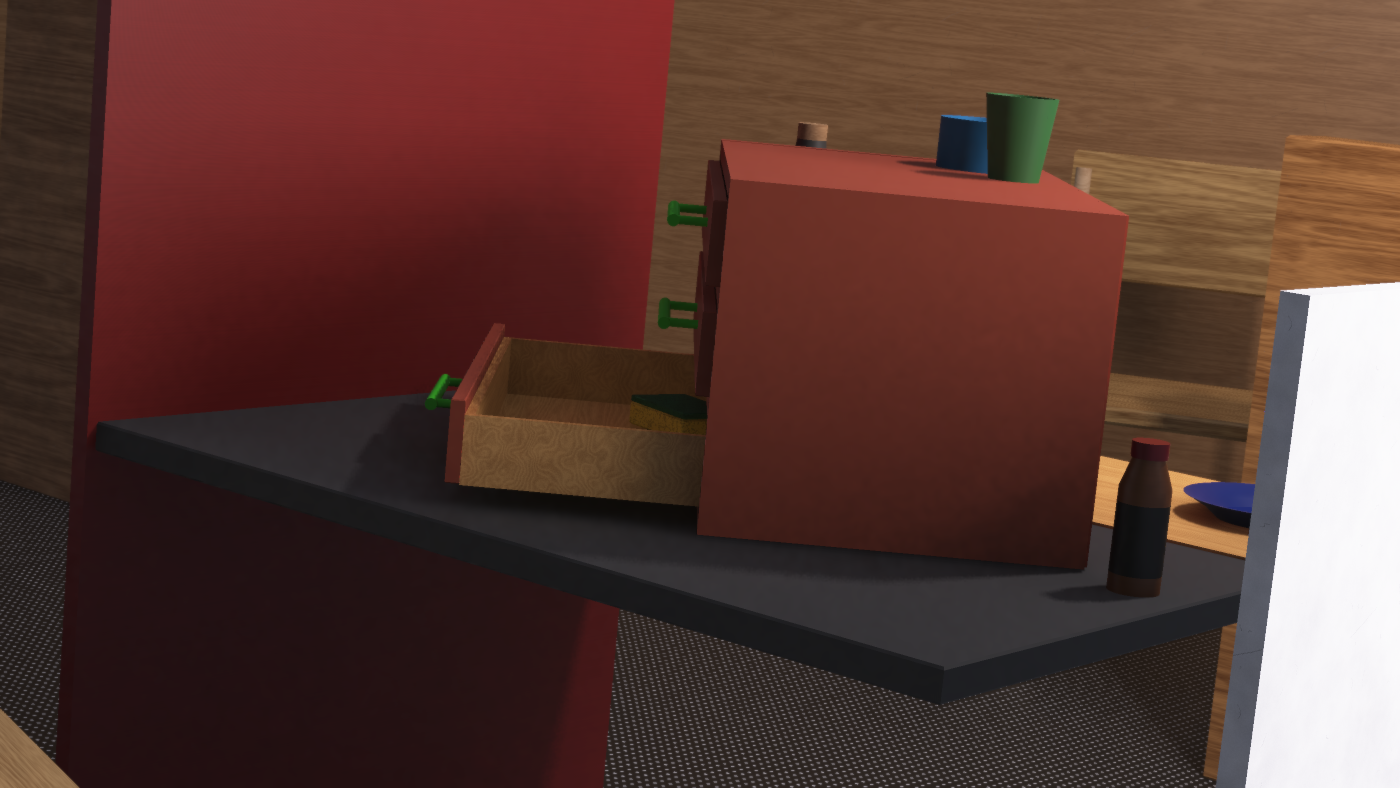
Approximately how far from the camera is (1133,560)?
2.015m

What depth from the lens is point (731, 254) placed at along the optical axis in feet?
6.712

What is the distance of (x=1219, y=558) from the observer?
2.196 metres

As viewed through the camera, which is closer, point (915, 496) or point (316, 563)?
point (915, 496)

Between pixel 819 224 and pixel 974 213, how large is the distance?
124mm

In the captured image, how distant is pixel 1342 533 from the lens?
5.386 ft

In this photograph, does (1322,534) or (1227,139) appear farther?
(1227,139)

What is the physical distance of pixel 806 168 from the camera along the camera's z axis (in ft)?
7.371

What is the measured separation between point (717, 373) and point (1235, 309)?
3.101 m

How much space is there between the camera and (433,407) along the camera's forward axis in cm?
225.7

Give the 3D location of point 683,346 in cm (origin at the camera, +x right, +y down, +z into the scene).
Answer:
(-3.4, -9.7, 525.8)

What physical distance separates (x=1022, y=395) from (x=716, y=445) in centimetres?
25.0

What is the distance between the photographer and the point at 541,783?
290.0cm

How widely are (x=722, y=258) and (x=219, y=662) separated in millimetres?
748

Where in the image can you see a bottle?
(1141, 521)

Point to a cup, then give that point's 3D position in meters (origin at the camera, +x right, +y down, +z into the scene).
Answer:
(1018, 135), at (0.287, -0.233, 2.313)

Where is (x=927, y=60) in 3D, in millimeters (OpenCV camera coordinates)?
(449, -659, 5061)

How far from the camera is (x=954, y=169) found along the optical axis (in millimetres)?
2417

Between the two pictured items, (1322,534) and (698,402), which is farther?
(698,402)
